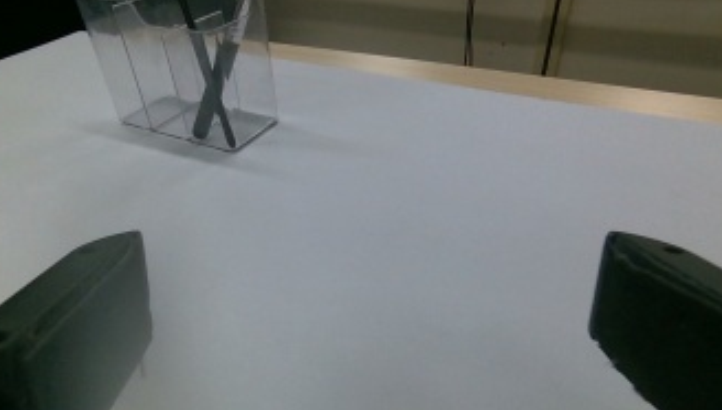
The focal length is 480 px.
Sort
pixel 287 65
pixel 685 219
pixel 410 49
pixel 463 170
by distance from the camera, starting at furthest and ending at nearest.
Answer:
pixel 410 49 → pixel 287 65 → pixel 463 170 → pixel 685 219

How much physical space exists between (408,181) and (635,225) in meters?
0.123

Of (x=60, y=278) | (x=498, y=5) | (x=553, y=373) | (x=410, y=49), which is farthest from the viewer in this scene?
(x=410, y=49)

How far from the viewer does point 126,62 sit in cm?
33.2

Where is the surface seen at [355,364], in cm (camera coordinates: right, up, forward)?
(-0.2, -6.5, 19.2)

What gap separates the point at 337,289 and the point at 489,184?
122 mm

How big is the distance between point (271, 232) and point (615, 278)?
0.199 meters

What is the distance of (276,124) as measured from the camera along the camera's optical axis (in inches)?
14.47

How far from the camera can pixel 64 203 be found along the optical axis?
29.1 centimetres

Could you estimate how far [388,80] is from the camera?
1.397 feet

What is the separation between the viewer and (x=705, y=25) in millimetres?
1251

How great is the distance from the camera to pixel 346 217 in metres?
0.272

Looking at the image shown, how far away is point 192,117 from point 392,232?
6.69 inches

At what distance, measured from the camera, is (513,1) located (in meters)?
1.370

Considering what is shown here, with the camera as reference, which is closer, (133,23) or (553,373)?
(553,373)

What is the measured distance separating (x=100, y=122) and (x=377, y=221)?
26.6 centimetres

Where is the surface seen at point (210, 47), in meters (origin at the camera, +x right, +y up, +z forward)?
(-0.093, 0.096, 0.289)

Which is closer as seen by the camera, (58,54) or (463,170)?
(463,170)

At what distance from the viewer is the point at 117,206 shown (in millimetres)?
287

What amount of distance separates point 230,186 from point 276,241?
67 mm

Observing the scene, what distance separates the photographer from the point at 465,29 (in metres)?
1.456

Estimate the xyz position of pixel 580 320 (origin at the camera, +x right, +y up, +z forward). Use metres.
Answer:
(0.092, -0.049, 0.208)

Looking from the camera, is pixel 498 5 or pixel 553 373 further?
pixel 498 5
